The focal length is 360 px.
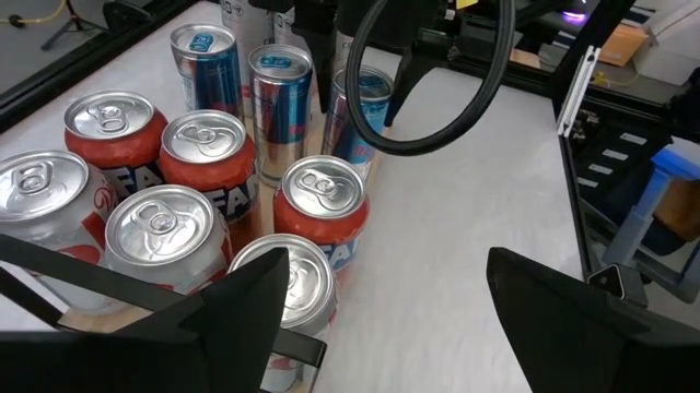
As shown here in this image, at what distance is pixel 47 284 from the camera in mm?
233

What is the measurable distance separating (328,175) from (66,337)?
20.8 cm

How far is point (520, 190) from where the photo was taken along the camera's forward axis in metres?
0.515

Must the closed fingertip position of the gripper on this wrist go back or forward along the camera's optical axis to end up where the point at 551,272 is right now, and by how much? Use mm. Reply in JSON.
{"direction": "back", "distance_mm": 24}

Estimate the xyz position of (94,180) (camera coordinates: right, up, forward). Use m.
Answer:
(-0.157, 0.012, 0.213)

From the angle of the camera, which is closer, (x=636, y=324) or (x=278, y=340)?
(x=636, y=324)

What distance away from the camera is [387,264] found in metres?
0.406

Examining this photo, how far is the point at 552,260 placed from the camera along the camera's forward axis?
446 mm

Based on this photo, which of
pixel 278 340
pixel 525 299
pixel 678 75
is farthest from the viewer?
pixel 678 75

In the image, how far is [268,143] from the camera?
0.334 metres

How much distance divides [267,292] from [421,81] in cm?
63.0

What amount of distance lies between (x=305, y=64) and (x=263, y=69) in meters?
0.036

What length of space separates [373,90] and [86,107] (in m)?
0.207

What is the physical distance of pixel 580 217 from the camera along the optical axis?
0.499m

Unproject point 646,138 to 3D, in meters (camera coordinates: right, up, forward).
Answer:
(0.576, 0.122, 0.687)

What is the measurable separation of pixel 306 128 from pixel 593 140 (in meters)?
0.665

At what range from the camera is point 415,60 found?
26.4 cm

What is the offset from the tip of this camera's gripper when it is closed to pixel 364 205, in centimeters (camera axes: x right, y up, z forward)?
(-0.3, 1.5, 12.9)

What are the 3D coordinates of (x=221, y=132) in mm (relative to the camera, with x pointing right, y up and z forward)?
(-93, 48, 249)

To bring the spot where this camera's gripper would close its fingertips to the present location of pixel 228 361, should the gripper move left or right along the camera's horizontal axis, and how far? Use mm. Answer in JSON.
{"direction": "left", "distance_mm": 34}

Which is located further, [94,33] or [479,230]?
[94,33]

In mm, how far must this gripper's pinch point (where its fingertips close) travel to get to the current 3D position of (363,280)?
289

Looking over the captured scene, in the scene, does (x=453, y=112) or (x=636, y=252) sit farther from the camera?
(x=636, y=252)

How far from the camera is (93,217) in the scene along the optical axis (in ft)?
0.681

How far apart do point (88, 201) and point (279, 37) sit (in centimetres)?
23.8

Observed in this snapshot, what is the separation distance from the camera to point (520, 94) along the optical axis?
2.239ft

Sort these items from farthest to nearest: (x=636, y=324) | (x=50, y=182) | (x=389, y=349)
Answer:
1. (x=389, y=349)
2. (x=50, y=182)
3. (x=636, y=324)
